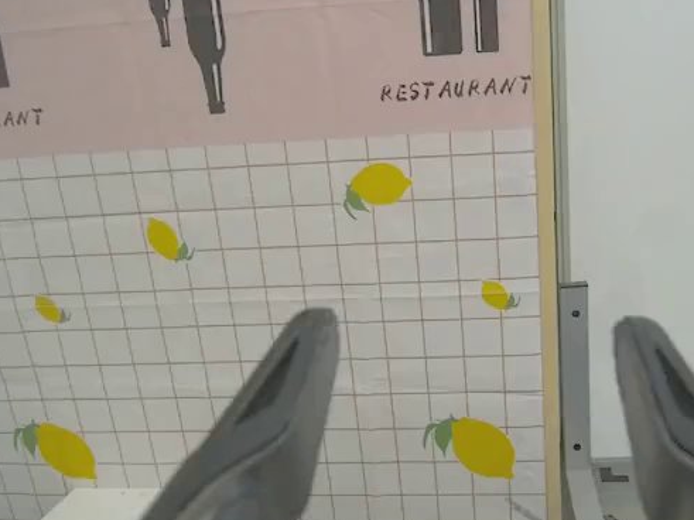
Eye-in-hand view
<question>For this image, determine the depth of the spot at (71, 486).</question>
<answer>41.3 in.</answer>
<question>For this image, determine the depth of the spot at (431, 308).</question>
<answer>33.6 in.</answer>
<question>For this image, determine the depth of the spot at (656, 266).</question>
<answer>37.4 in.</answer>
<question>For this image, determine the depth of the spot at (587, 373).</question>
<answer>38.8 in.</answer>
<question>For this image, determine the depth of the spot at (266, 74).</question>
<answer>32.8 in.</answer>
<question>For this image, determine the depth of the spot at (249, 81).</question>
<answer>33.0 in.</answer>
